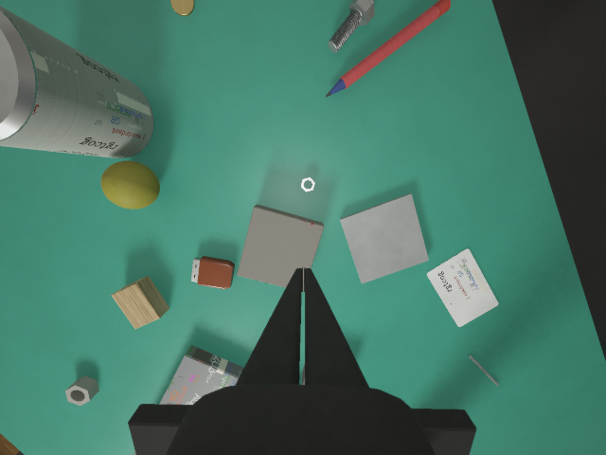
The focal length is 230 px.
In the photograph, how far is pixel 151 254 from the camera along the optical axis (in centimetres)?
25.1

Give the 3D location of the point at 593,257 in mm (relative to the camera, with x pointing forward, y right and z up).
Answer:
(1193, 1505, -155)

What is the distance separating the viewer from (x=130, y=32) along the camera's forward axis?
0.206m

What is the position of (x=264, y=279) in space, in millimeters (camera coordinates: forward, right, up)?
(239, -40, -54)

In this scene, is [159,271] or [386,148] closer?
[386,148]

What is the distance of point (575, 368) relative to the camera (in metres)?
0.298

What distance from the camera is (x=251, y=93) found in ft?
0.720

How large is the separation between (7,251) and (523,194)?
0.556 metres

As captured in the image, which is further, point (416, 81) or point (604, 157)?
point (604, 157)

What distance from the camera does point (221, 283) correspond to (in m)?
0.249

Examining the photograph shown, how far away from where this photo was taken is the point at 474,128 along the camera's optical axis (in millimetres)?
232

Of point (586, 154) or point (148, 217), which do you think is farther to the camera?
point (586, 154)

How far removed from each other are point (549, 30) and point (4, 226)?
173.8 centimetres

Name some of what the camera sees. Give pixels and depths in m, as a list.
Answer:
- ball (130, 185): 0.195 m
- block (141, 301): 0.240 m
- card (462, 287): 0.268 m
- box (278, 245): 0.231 m
- nut (311, 188): 0.233 m
- tile (384, 238): 0.247 m

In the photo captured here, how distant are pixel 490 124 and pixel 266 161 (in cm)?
22.9

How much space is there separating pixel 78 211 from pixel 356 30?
12.90 inches

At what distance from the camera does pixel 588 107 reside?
1.035 meters

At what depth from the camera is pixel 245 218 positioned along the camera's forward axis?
0.245m
